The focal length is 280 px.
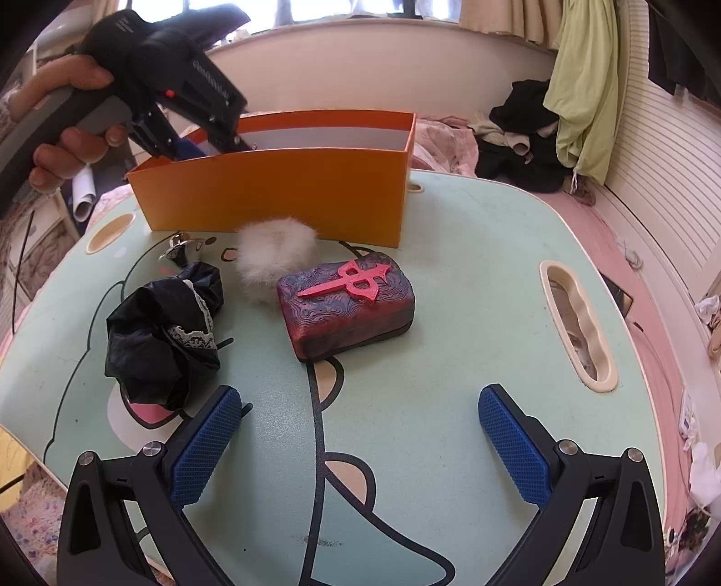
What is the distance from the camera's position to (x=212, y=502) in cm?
8.2

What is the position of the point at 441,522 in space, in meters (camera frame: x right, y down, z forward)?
(0.033, 0.091, 0.079)

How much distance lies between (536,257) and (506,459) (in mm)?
164

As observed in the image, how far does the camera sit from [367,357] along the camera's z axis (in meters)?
0.135

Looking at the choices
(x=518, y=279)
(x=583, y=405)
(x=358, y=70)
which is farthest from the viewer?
(x=358, y=70)

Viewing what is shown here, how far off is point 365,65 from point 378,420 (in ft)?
4.732

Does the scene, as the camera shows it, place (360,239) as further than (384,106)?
No

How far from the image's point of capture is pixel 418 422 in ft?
0.366

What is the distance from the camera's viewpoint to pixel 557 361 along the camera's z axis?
0.420 ft

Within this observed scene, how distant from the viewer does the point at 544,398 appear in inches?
4.51

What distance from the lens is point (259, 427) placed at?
0.108m

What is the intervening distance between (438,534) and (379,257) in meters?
0.131

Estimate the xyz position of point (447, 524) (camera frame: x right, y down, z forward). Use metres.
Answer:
(0.035, 0.092, 0.078)

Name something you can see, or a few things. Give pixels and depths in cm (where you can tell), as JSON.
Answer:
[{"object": "pale green cartoon-printed lap table", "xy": [451, 280], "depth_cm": 17.0}, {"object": "white fluffy pompom", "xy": [274, 253], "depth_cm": 14.7}, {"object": "black lace-trimmed cloth", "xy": [165, 335]}, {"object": "pink emblem", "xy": [351, 282], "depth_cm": 12.6}]

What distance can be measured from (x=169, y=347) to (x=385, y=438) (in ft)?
0.329

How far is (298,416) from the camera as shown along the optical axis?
0.113 meters

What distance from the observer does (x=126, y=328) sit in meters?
0.087

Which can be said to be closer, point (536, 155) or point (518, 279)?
point (518, 279)
